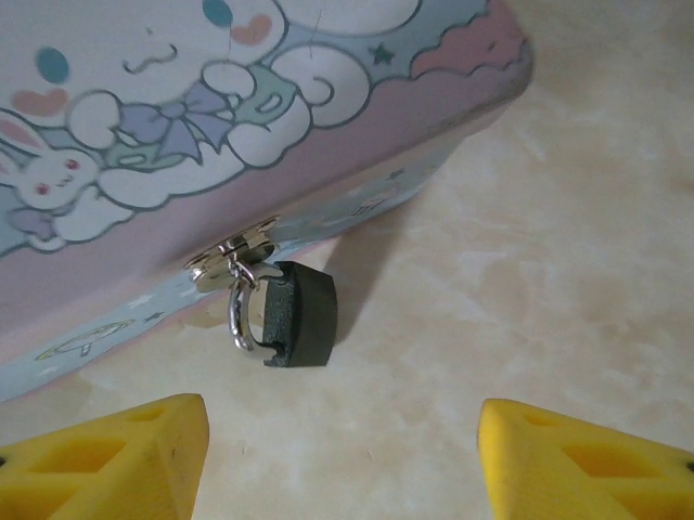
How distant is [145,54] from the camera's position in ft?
0.283

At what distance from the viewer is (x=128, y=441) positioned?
70 millimetres

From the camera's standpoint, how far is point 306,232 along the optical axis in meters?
0.130

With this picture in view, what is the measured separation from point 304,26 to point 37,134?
5.9cm

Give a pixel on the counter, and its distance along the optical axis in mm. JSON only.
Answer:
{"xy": [564, 249], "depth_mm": 180}

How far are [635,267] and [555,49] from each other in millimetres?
110

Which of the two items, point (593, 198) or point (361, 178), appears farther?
point (593, 198)

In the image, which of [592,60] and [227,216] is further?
[592,60]

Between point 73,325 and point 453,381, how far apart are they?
126mm

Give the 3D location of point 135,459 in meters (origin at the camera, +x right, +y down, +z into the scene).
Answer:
(-0.032, 0.031, 0.065)

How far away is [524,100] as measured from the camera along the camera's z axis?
7.64 inches

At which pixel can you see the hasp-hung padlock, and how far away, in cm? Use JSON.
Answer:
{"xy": [298, 314], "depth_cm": 12.6}

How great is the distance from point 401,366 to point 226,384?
63 mm

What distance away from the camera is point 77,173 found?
0.079 metres

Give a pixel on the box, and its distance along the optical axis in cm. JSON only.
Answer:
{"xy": [325, 119], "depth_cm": 9.1}

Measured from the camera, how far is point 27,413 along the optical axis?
0.132 m

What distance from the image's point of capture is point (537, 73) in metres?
0.199

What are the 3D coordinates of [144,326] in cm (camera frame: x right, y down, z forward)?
(-6.0, 2.0, 12.7)

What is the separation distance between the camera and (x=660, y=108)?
8.20 inches

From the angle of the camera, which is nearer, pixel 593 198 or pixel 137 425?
pixel 137 425
